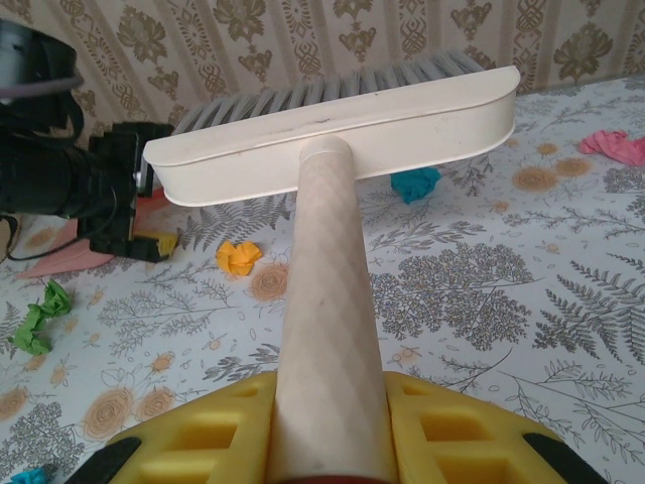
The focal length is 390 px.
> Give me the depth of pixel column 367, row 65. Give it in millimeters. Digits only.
534
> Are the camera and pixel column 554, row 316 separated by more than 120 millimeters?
yes
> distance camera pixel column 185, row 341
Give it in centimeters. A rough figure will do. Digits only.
35
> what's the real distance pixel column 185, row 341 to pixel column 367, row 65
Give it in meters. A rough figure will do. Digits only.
0.42
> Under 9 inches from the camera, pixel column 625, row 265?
no
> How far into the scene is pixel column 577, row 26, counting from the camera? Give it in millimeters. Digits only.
487
